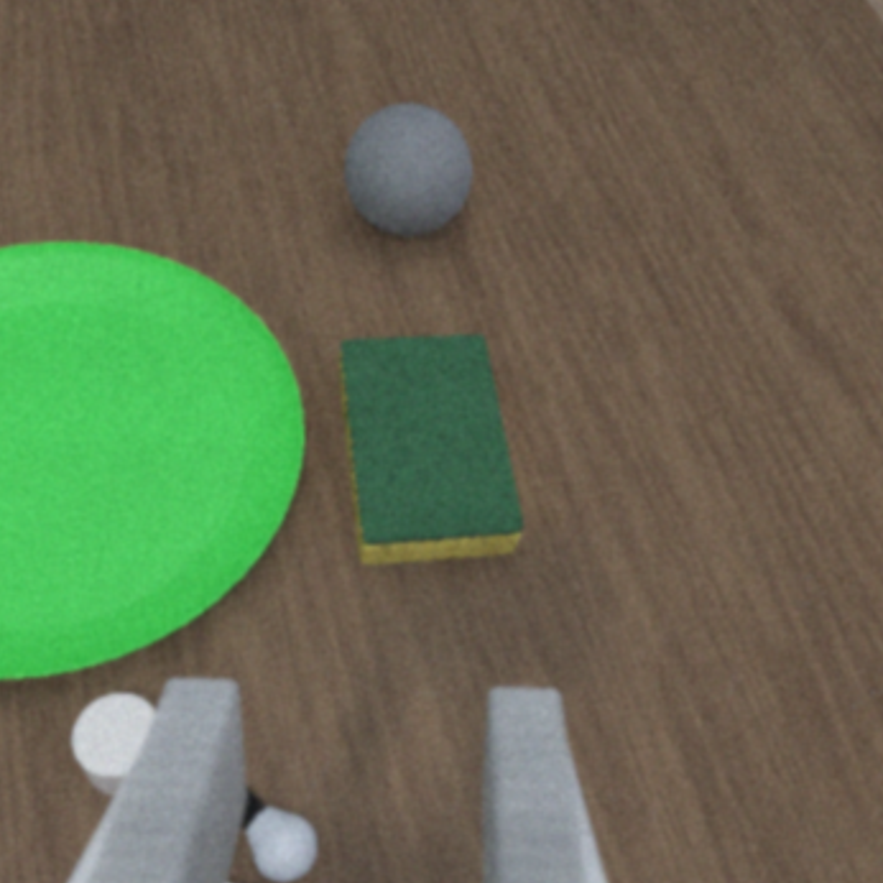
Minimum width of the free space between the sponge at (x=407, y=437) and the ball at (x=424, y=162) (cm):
6.9 centimeters
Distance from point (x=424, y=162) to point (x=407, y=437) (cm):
14.5 centimeters
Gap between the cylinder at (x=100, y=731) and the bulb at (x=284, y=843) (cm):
3.0 centimeters
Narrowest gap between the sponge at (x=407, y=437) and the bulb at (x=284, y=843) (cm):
10.6 centimeters
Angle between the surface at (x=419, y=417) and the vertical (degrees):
90°
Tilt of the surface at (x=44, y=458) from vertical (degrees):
90°
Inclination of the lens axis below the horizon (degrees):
56°
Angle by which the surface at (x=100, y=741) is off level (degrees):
0°
